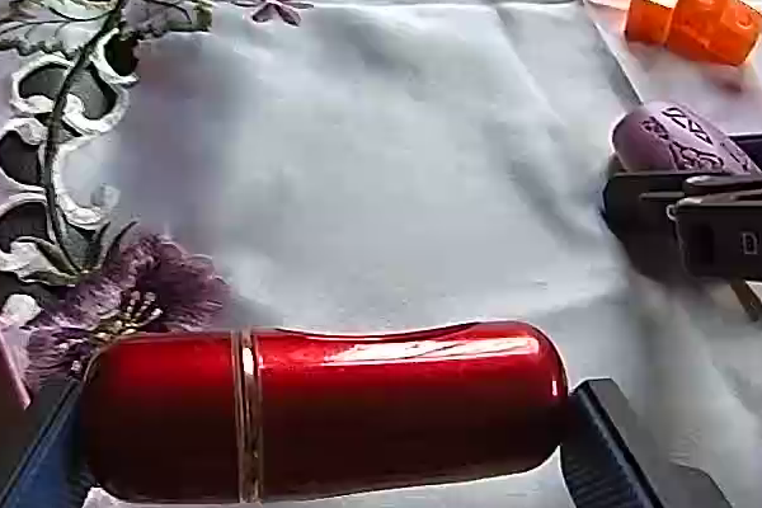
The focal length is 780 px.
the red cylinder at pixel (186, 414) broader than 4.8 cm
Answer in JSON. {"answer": false}
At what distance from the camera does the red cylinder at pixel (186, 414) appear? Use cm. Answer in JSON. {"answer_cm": 10.3}
